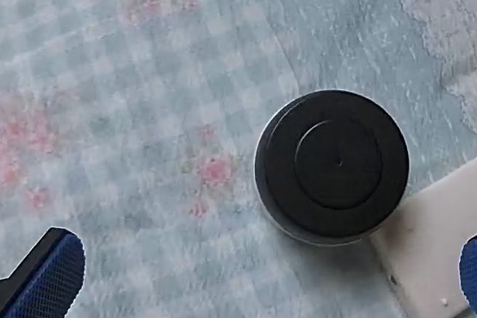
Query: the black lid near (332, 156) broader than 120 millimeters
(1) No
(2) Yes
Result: 1
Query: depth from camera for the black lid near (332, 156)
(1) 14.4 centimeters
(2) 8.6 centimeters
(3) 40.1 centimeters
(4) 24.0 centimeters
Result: 1
